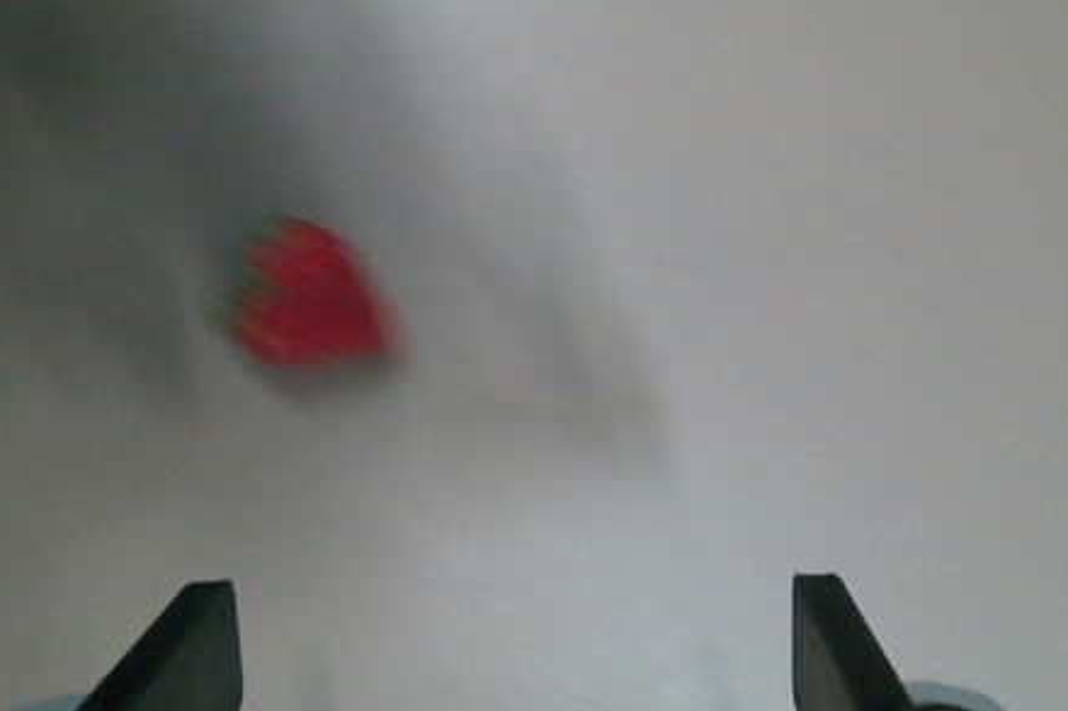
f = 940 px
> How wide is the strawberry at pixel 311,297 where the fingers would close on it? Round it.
Approximately 3 centimetres.
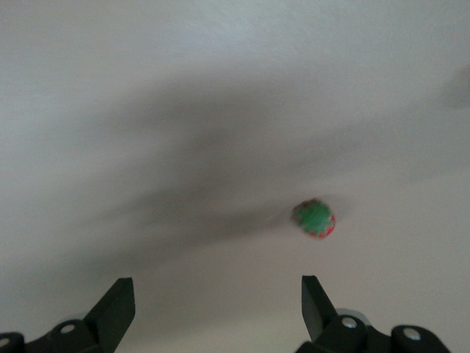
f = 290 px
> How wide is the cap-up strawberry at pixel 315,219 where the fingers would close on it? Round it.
Approximately 4 centimetres.
